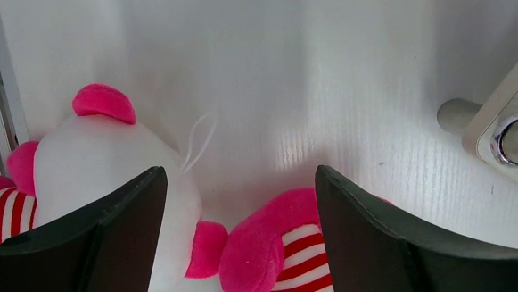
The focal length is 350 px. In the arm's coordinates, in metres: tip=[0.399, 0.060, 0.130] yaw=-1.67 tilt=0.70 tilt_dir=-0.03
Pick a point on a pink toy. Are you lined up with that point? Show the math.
Pink toy: pixel (273, 269)
Where the gripper would land if it went straight down: (249, 130)
Gap right in the picture ≈ 0.017 m
Gap up in the picture ≈ -0.072 m
Picture right, in the arm's axes = (cos(yaw), sin(yaw)) = (cos(-1.67), sin(-1.67)) = (-0.099, -0.995)
Picture up, in the arm's axes = (-sin(yaw), cos(yaw)) = (0.995, -0.099)
Move = gap right · picture right + gap up · picture up = 0.017 · (-0.099, -0.995) + (-0.072) · (0.995, -0.099) = (-0.073, -0.010) m
Goal = tip + move = (0.399, 0.060) + (-0.073, -0.010) = (0.326, 0.050) m
Distance to move = √((-0.073)² + (-0.010)²) = 0.074 m
Lined up (within 0.02 m)? 0.074 ≥ 0.02, so no
